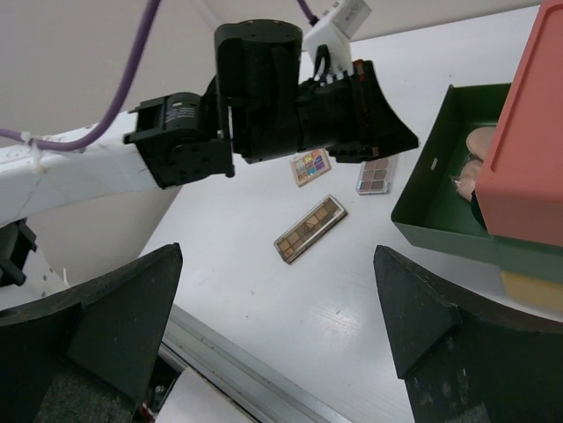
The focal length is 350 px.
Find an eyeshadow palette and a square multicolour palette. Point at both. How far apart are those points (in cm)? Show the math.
Eyeshadow palette: pixel (329, 211), depth ≈ 56.7 cm
Square multicolour palette: pixel (376, 174), depth ≈ 55.8 cm
Difference in the image plane ≈ 9.6 cm
Depth difference = 56.7 - 55.8 = 0.9 cm
Distance = sqrt(difference in the image plane^2 + depth difference^2) = sqrt(9.6^2 + 0.9^2) = 9.6 cm
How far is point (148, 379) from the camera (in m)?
0.117
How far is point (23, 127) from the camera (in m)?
0.684
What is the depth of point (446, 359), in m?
0.081
